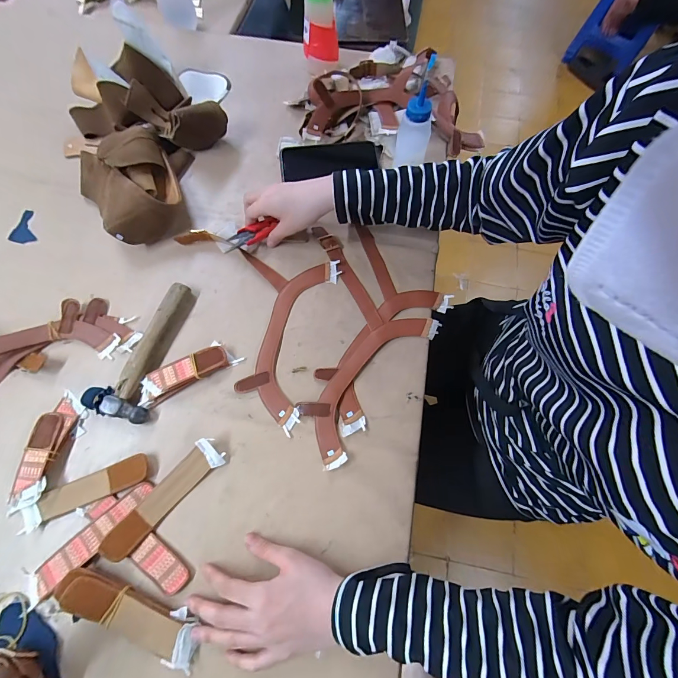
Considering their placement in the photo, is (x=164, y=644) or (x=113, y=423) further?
(x=113, y=423)

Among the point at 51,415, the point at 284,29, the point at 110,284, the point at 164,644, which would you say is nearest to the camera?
the point at 164,644

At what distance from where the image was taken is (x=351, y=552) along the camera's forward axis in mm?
371

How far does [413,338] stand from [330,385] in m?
0.131

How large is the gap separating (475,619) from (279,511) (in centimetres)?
21.6

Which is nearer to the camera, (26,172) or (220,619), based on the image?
(220,619)

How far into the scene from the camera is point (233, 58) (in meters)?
0.647

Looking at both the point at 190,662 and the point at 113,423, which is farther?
the point at 113,423

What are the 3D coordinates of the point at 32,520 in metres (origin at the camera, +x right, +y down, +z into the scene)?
(-0.339, 0.201, 0.370)

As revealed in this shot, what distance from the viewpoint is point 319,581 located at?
13.24 inches

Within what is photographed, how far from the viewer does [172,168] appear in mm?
543

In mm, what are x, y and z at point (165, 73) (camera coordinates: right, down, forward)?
(-273, -419, 529)

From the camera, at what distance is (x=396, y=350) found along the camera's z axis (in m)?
0.451

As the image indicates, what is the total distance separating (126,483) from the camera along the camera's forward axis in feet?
1.271

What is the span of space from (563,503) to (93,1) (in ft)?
4.334

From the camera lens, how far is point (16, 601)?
348 millimetres

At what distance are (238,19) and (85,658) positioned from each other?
3.919 feet

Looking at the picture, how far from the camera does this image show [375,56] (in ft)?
2.032

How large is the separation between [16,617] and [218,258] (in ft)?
1.503

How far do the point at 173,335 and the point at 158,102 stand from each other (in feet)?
1.271

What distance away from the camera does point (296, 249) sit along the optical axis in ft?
1.647

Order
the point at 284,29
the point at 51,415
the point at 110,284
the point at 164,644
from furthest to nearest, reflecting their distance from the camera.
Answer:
the point at 284,29, the point at 110,284, the point at 51,415, the point at 164,644

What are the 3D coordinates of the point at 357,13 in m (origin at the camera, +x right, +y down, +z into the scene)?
(0.061, -1.068, 1.098)
